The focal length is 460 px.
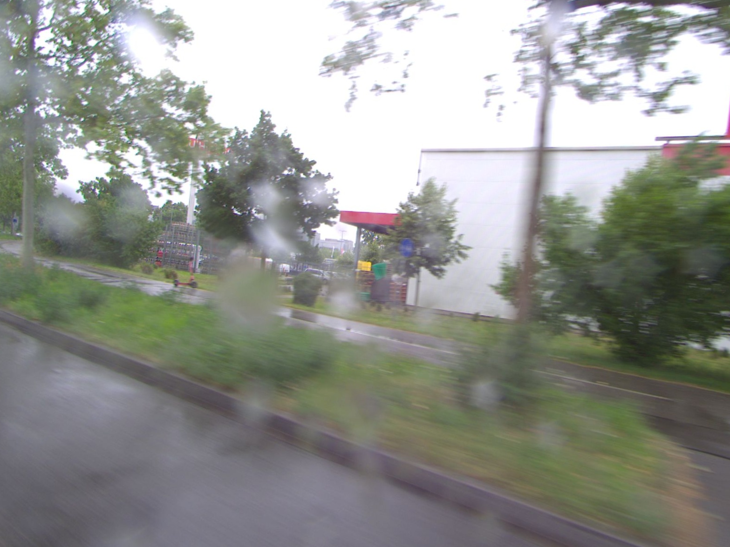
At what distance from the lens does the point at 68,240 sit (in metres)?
32.4

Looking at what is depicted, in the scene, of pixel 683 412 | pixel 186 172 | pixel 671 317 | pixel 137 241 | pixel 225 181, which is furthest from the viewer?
pixel 137 241

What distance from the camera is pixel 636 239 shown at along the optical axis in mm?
9467

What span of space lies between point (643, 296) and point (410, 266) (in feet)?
39.2

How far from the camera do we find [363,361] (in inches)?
304

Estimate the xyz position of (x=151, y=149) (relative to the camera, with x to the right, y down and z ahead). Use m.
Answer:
(-6.73, -3.79, 15.19)

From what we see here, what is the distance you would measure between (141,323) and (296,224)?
2081 centimetres

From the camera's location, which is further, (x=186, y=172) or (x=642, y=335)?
(x=186, y=172)

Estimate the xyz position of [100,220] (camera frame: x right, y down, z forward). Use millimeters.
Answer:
(-15859, -3023, 28912)

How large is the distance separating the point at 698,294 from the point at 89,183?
2187 inches

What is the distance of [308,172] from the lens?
91.4 feet

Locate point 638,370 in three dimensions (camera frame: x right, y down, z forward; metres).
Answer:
(6.14, 2.09, 9.88)

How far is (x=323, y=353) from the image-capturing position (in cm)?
666

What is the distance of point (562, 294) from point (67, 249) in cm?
3333

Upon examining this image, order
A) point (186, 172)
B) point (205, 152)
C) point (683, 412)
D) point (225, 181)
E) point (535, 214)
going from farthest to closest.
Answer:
point (225, 181) > point (186, 172) > point (205, 152) > point (683, 412) > point (535, 214)

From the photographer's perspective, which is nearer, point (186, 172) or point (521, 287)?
point (521, 287)

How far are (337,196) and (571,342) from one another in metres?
17.5

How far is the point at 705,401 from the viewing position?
306 inches

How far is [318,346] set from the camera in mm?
6497

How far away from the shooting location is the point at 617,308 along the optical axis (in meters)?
10.4

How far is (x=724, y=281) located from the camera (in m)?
9.05

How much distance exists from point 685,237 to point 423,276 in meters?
17.6
